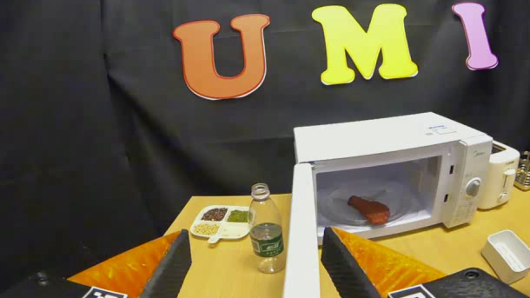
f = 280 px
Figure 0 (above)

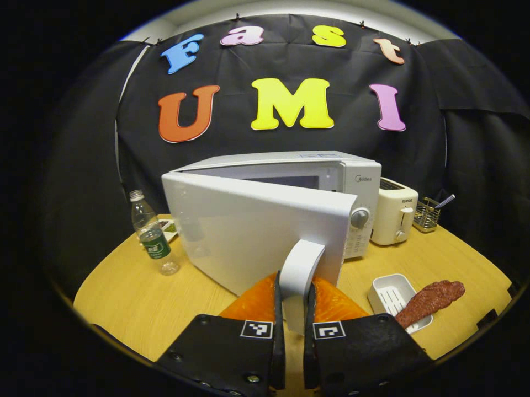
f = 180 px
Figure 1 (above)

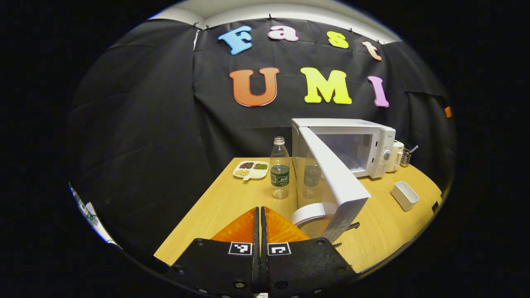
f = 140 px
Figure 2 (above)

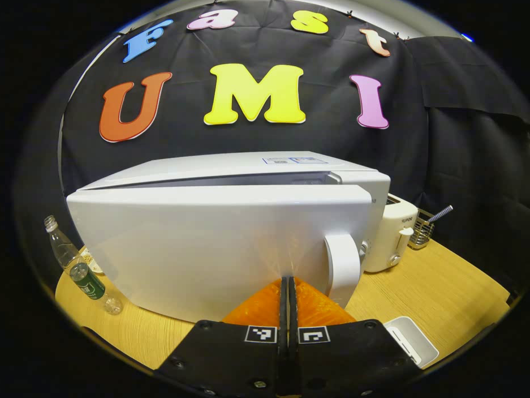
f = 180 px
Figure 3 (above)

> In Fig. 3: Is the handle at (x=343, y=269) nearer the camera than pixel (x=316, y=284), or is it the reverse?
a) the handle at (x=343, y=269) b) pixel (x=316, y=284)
a)
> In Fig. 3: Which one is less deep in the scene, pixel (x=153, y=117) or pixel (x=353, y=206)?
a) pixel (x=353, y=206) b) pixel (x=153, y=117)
a)
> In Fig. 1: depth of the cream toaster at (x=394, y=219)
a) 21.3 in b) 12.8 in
b)
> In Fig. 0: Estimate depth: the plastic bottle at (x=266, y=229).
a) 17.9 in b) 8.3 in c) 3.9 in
a)
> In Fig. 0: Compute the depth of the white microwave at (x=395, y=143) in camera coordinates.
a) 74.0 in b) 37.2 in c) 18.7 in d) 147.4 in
c)
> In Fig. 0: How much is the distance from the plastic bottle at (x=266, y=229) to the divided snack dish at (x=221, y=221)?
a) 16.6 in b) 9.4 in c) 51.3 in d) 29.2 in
b)
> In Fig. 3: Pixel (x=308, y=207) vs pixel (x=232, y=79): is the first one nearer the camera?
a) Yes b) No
a)
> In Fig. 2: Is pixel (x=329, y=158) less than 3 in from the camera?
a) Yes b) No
b)
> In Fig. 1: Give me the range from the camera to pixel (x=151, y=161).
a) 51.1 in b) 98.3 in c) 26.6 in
c)
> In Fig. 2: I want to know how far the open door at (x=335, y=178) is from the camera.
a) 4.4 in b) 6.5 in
a)
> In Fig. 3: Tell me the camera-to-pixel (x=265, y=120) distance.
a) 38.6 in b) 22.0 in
b)
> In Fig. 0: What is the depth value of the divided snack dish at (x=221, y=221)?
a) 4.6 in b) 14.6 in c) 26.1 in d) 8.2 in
c)
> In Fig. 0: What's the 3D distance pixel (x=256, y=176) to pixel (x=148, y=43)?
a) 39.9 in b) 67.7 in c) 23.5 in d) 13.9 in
c)
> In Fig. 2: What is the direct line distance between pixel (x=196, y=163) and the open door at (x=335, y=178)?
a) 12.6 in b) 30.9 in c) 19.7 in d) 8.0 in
b)
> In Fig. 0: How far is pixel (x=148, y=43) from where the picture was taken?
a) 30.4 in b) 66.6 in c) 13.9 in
a)
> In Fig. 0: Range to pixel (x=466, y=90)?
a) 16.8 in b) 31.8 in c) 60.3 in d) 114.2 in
b)
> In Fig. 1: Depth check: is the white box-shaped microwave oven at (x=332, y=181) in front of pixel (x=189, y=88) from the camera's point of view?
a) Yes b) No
a)
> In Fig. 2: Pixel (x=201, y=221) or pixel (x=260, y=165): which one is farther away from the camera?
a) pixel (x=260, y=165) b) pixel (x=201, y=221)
a)
